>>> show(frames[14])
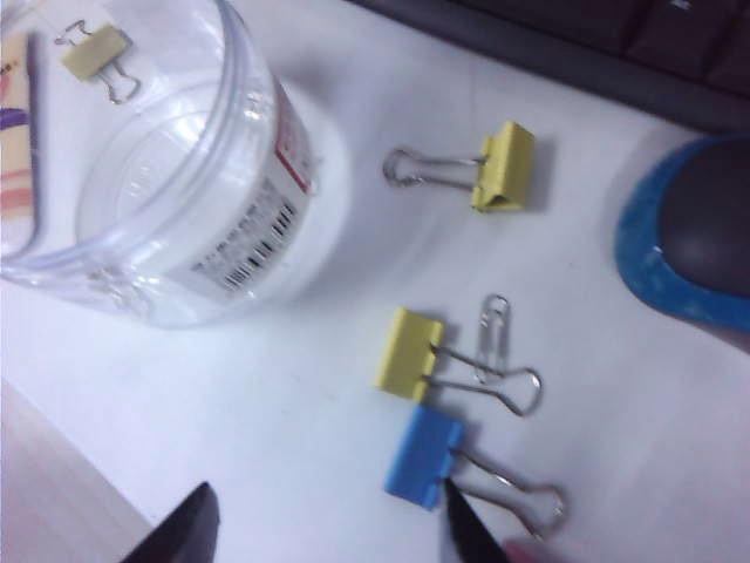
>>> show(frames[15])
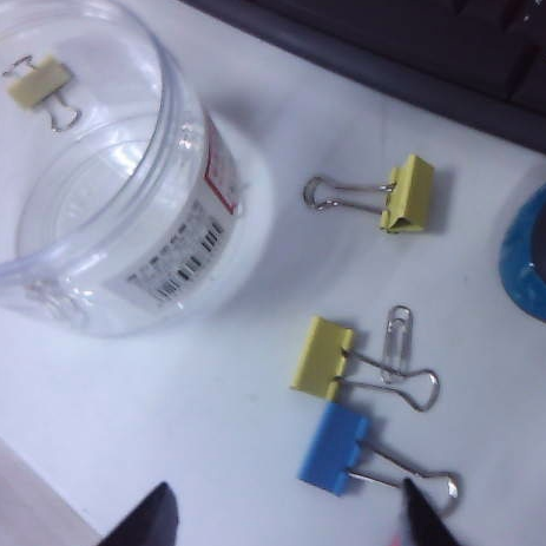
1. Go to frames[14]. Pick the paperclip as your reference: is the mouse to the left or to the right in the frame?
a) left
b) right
b
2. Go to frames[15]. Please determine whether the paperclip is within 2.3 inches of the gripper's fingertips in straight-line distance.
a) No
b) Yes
a
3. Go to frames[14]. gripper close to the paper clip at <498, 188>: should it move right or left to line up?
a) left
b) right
b
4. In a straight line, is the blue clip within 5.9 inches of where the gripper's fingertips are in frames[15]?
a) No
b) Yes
b
